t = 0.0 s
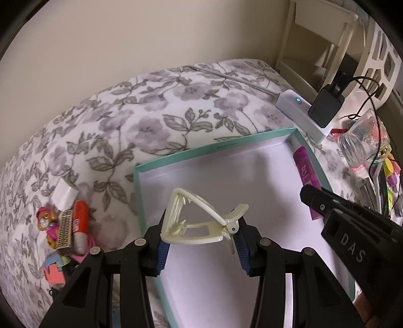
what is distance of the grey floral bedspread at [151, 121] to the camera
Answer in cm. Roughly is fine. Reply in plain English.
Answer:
Relative to the camera, the grey floral bedspread at [151, 121] sits at a depth of 24 cm.
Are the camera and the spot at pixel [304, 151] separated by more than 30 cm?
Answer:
nope
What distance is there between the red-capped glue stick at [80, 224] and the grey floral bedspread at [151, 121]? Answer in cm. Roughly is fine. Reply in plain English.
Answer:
The direct distance between the red-capped glue stick at [80, 224] and the grey floral bedspread at [151, 121] works out to 19 cm.
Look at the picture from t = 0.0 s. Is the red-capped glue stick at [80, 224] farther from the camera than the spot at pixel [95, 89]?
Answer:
nope
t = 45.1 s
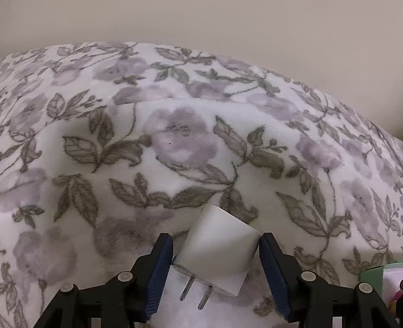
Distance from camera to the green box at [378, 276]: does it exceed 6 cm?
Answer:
yep
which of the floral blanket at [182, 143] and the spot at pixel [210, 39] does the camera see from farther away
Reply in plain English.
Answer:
For the floral blanket at [182, 143] versus the spot at pixel [210, 39], the deeper object is the spot at pixel [210, 39].
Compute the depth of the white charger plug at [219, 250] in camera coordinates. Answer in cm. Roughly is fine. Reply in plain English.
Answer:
From where the picture was taken, the white charger plug at [219, 250] is about 10 cm away.
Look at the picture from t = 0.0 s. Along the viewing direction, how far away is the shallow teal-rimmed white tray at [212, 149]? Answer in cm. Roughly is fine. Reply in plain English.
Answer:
The z-distance from the camera to the shallow teal-rimmed white tray at [212, 149] is 18 cm.
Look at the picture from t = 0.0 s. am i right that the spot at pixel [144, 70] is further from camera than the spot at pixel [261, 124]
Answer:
yep
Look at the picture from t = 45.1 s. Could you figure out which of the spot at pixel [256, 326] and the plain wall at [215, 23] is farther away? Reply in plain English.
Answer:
Looking at the spot at pixel [256, 326] and the plain wall at [215, 23], the one further back is the plain wall at [215, 23].
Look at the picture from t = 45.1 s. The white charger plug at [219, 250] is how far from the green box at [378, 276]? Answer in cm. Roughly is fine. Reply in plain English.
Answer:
Going straight from the green box at [378, 276] to the white charger plug at [219, 250] covers 15 cm.
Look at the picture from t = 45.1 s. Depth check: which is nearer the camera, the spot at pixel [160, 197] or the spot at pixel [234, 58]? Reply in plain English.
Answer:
Between the spot at pixel [160, 197] and the spot at pixel [234, 58], the lens is nearest to the spot at pixel [160, 197].
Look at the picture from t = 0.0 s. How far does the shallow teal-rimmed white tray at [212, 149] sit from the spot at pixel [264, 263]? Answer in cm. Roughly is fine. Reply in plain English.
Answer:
The estimated distance from the shallow teal-rimmed white tray at [212, 149] to the spot at pixel [264, 263] is 14 cm.
